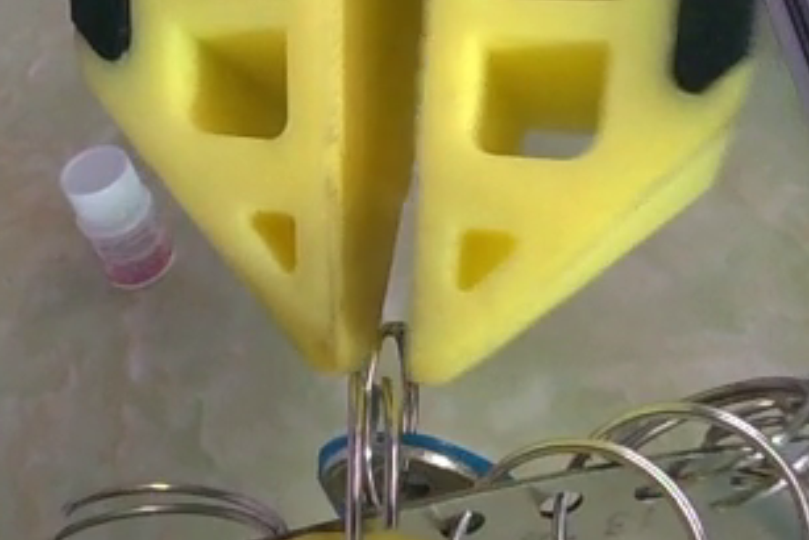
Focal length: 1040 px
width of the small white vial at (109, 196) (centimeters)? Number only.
2.6
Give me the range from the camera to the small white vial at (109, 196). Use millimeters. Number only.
361
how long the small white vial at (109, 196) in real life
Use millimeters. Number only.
56
